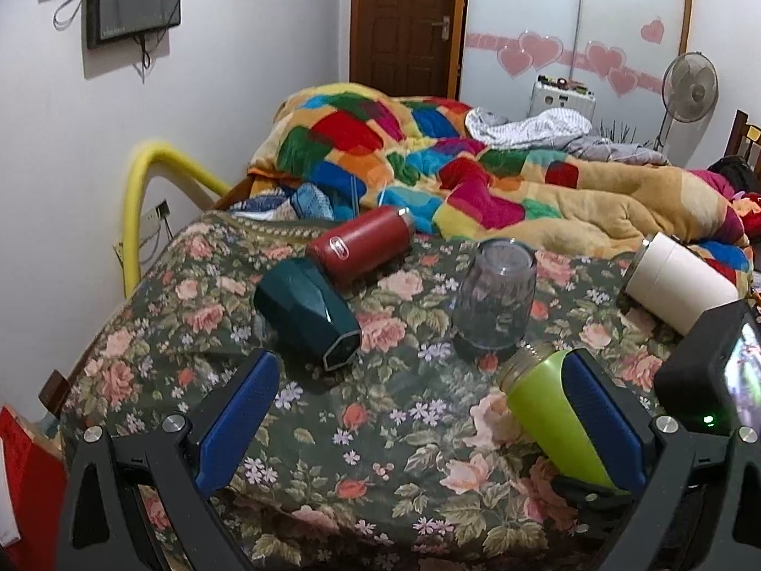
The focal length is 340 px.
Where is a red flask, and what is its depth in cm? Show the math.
Location: (361, 243)
Endpoints: (351, 219), (377, 267)
Apparent size = sqrt((377 - 351)^2 + (267 - 219)^2) = 55 px
Real size ≈ 5.8 cm
Depth = focal length * real size / apparent size = 340 * 5.8 / 55 = 35.9 cm
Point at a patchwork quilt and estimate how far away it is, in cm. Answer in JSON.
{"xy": [475, 176], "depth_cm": 69.5}
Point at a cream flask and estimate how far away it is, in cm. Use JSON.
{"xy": [680, 286], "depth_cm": 27.8}
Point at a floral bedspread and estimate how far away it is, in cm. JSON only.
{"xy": [364, 430], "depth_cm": 23.8}
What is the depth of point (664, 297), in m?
0.294
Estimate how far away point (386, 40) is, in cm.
237.2
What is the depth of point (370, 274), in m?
0.378
